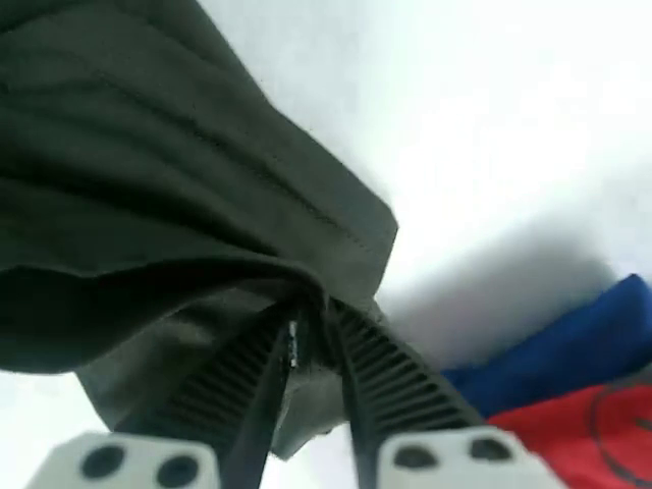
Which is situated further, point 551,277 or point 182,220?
point 551,277

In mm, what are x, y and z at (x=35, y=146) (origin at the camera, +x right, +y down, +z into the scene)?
(-85, -28, 131)

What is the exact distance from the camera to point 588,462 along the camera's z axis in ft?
0.390

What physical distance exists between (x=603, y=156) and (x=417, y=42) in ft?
0.241

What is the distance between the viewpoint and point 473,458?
0.073m

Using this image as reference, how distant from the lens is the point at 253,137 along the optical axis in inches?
5.46

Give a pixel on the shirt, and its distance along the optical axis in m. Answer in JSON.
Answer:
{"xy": [154, 204], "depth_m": 0.138}

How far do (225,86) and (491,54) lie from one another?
0.263 feet

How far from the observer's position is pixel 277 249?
0.480ft

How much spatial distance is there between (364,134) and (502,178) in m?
0.049

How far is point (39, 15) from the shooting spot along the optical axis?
0.402 feet

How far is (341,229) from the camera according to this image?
15.1 cm

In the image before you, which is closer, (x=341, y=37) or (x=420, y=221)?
(x=341, y=37)

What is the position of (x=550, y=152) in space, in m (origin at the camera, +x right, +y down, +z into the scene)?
(0.070, -0.030, 0.152)

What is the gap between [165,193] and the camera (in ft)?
0.446

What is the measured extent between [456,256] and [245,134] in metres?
0.083

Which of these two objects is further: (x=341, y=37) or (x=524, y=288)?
(x=524, y=288)

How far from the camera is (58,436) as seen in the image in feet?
0.587
